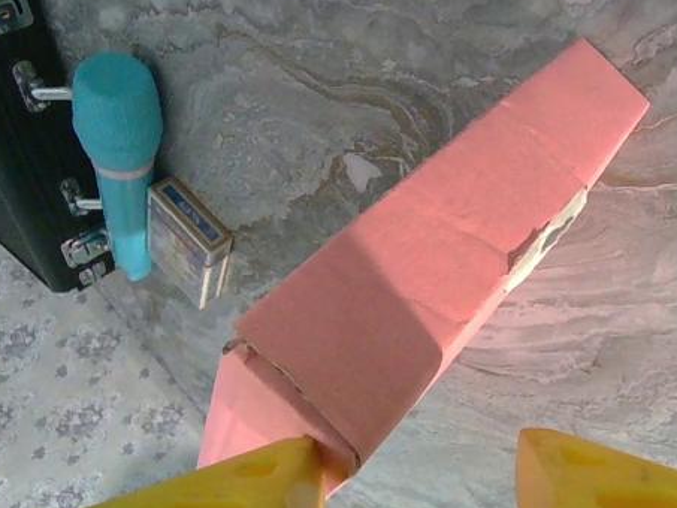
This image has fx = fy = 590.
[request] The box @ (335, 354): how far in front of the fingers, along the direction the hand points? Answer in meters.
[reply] 0.006 m
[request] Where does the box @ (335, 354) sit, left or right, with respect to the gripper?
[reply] left
